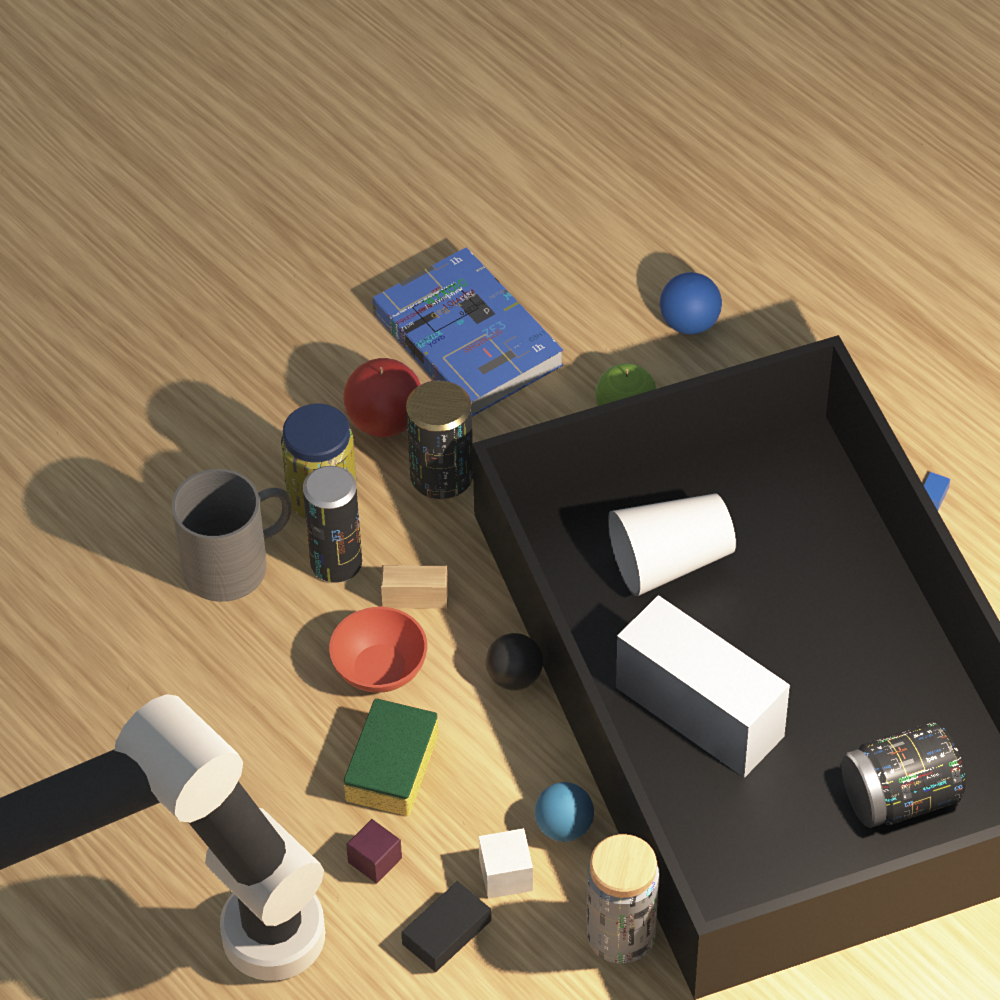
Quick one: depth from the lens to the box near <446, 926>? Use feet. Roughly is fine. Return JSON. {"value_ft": 10}
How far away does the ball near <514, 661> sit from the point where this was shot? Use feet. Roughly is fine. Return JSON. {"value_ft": 10}
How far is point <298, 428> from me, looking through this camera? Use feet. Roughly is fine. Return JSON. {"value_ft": 11}
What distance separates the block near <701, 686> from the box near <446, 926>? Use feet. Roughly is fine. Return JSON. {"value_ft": 1}
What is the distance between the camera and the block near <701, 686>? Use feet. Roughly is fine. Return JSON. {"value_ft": 10}
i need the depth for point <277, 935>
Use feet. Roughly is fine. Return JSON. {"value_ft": 10}
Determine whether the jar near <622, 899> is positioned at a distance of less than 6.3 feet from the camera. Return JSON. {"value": false}
